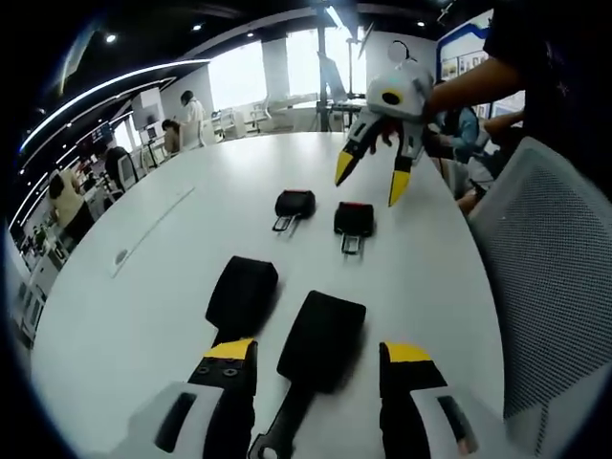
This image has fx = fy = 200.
Let me know the depth of the spot at (381, 338).
1. 246 millimetres 2. 157 millimetres
2. 157 millimetres
Could you estimate how far the spot at (422, 334) is from the camera?
1. 154 millimetres 2. 34 millimetres 3. 328 millimetres 4. 72 millimetres
1. 154 millimetres
Which is the far one, the spot at (377, 367) or the spot at (178, 306)?
1. the spot at (178, 306) 2. the spot at (377, 367)
1. the spot at (178, 306)
Given 1000 millimetres, is the spot at (215, 117) nearer the camera than that?
1. Yes 2. No
2. No
Kindly provide the distance between the spot at (422, 334) and the spot at (386, 306).
1. 21 millimetres 2. 45 millimetres
2. 45 millimetres
